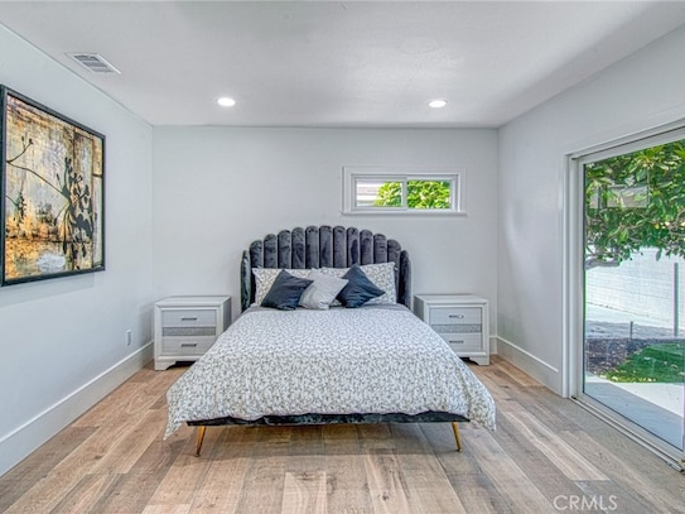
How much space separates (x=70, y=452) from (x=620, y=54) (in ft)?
13.9

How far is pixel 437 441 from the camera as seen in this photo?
8.96ft

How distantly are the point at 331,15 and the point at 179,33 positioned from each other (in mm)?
895

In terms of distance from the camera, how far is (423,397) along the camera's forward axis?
2.54m

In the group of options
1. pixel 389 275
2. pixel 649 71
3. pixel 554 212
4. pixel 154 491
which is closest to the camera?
pixel 154 491

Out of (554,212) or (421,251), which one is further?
(421,251)

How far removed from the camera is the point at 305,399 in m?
2.51

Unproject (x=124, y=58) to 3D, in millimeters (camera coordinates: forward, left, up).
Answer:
(2773, 1438, 1304)

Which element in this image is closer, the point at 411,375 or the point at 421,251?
the point at 411,375

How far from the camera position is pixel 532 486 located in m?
2.23

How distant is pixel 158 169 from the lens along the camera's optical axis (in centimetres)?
455

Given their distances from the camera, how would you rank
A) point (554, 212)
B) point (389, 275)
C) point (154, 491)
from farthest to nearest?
1. point (389, 275)
2. point (554, 212)
3. point (154, 491)

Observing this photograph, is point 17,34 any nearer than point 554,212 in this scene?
Yes

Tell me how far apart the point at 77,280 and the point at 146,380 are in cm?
123

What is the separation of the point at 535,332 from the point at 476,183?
176 cm

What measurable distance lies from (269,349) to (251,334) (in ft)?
1.15

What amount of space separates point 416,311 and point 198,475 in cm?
282

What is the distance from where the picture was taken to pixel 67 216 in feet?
9.53

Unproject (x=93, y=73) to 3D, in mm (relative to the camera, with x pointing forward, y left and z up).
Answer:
(3041, 1798, 1322)

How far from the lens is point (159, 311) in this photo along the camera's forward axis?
414cm

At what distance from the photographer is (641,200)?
2.87 metres

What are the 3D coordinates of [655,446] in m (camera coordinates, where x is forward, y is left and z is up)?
(2.65, -1.93, -1.17)

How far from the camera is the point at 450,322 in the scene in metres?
4.33
